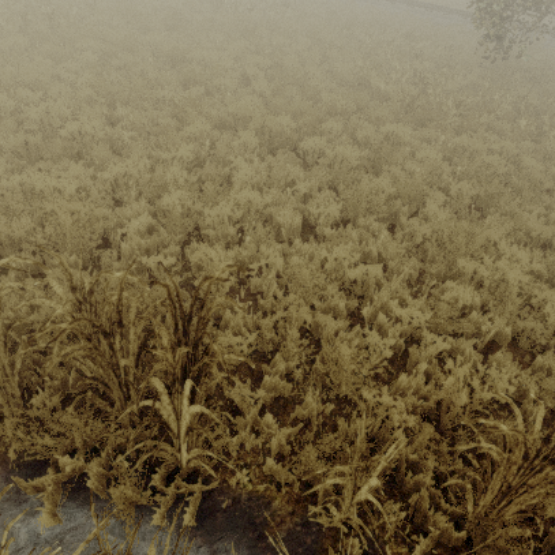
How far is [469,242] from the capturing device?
6.28 metres

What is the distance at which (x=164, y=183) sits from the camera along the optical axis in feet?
23.4

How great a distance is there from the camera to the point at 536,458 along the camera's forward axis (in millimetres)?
2925

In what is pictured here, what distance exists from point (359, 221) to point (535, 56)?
18535 mm

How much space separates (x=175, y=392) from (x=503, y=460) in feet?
7.72

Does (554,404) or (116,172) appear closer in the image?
(554,404)

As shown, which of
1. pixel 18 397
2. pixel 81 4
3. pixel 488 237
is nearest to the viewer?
pixel 18 397

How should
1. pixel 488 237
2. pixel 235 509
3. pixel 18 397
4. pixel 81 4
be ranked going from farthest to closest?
pixel 81 4 > pixel 488 237 > pixel 18 397 > pixel 235 509

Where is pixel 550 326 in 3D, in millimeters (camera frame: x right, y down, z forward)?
(3406, 609, 5121)

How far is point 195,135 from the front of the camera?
8.18m

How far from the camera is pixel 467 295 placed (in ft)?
17.8

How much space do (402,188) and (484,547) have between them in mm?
5128

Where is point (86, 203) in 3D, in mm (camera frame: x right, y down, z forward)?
(-2473, -997, 6047)

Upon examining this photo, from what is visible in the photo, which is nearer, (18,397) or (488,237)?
(18,397)

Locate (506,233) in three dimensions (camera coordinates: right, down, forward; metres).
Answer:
(3.95, -0.76, 7.05)

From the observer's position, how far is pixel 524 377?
15.6ft

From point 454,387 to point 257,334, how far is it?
83.8 inches

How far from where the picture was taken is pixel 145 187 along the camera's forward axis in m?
6.91

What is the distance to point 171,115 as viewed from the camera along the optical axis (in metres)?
9.25

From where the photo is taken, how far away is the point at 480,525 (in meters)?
3.47

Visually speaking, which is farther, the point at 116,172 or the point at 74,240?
the point at 116,172

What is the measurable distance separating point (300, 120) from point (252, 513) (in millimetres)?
7649

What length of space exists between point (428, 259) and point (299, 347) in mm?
2558
